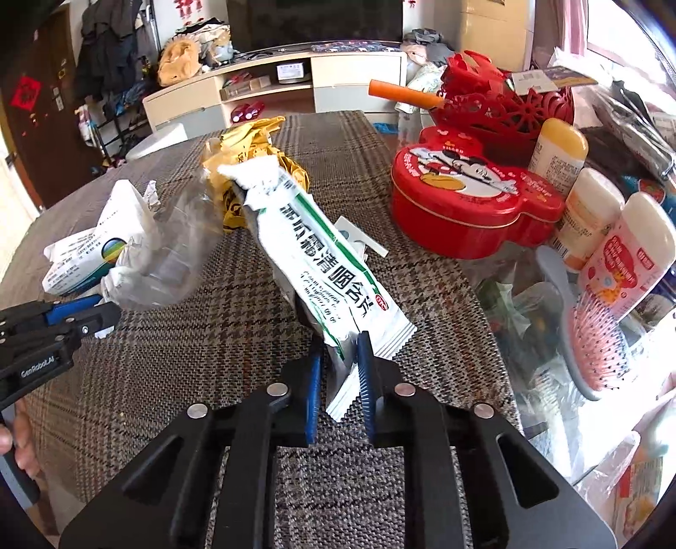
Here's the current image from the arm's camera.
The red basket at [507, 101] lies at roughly 16.4 cm from the camera.
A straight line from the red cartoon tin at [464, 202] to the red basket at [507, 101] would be 15.0 cm long.
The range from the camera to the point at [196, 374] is 12.6 cm.
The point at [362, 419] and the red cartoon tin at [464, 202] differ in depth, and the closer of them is the point at [362, 419].
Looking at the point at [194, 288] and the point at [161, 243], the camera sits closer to the point at [194, 288].
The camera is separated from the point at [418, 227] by 16.8 cm.
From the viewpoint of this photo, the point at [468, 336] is 13.2 cm away.
